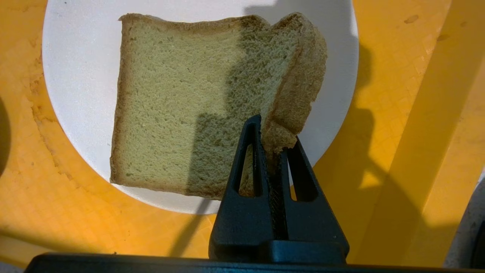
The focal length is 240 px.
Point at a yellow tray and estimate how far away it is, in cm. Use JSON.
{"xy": [398, 168], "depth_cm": 16.8}
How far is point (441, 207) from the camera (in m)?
0.15
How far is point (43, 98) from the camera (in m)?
0.17
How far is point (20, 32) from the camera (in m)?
0.17
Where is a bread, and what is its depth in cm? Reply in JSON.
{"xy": [211, 73], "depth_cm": 13.4}
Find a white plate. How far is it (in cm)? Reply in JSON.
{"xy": [81, 42], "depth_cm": 15.5}
